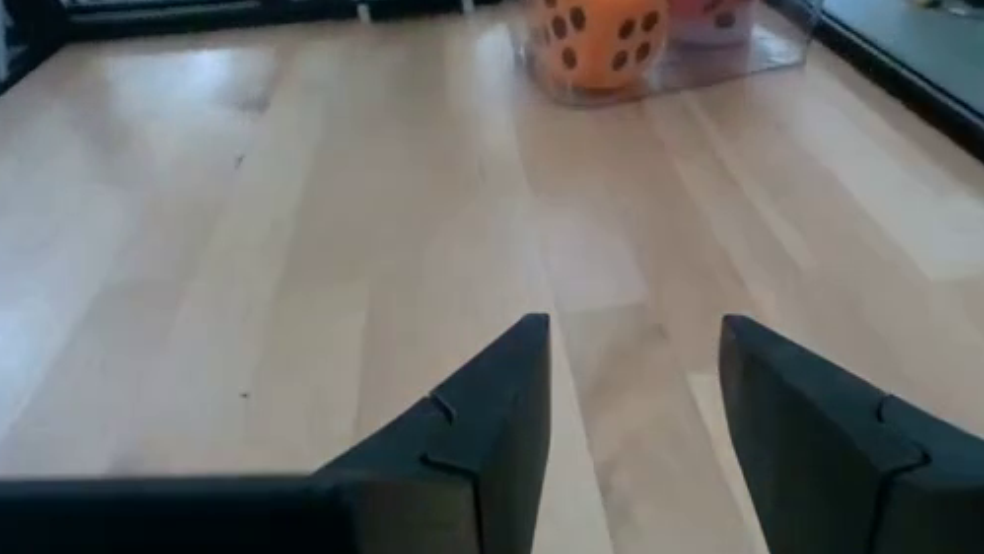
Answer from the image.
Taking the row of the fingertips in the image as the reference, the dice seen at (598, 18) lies above it.
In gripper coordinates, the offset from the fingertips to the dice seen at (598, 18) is 0.000 meters left, 0.040 meters up and 0.377 meters forward.
